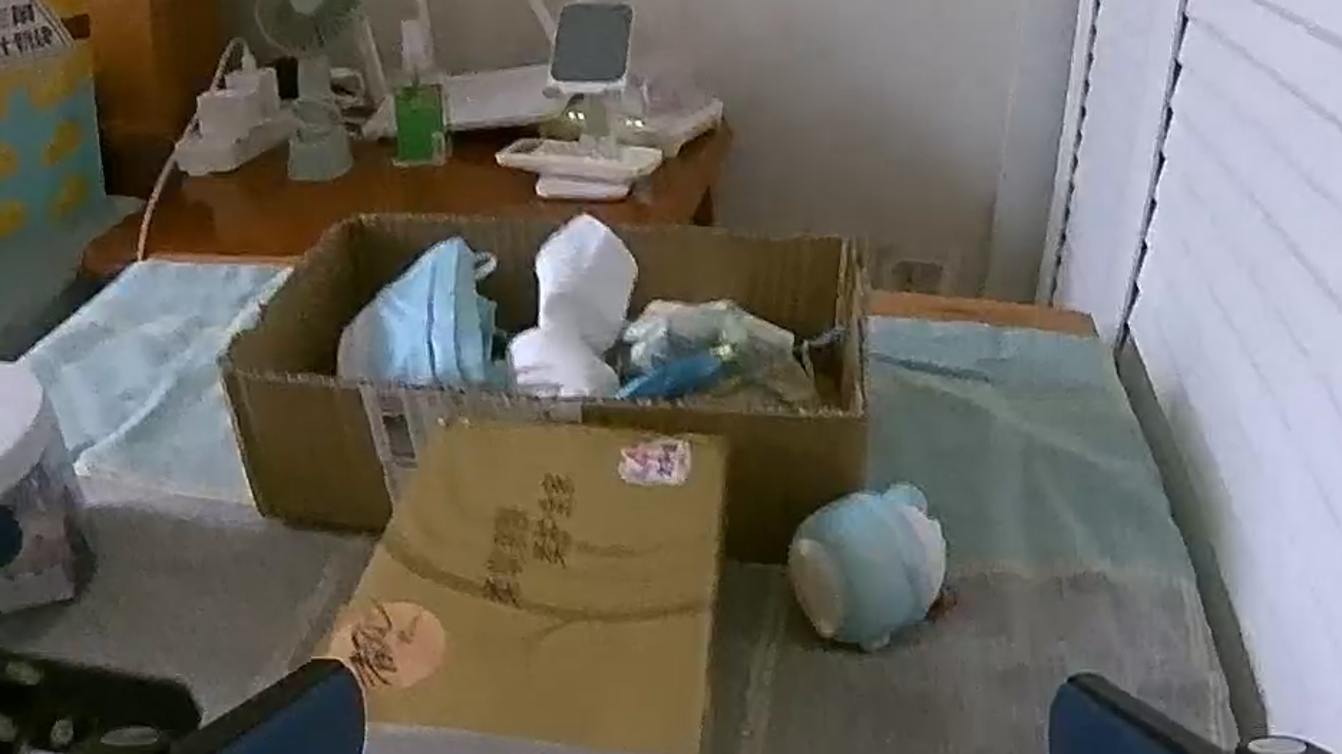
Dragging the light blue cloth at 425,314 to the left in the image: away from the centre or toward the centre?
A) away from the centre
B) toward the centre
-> A
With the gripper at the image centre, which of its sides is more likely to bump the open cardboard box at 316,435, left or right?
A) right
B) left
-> B
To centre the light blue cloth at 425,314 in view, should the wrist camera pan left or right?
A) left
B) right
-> A
